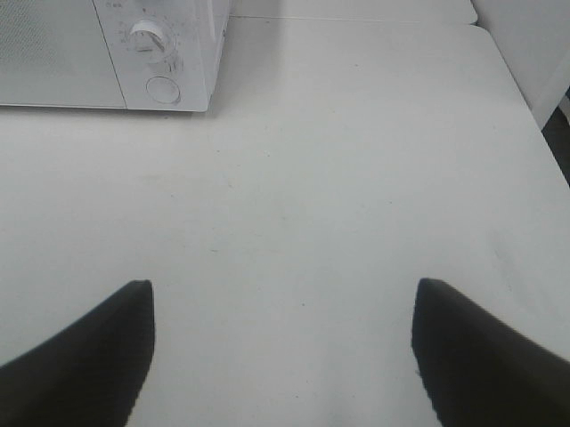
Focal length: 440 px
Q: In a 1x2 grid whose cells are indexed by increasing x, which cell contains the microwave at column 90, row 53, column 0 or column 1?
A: column 0
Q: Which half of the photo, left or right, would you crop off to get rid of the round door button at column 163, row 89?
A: left
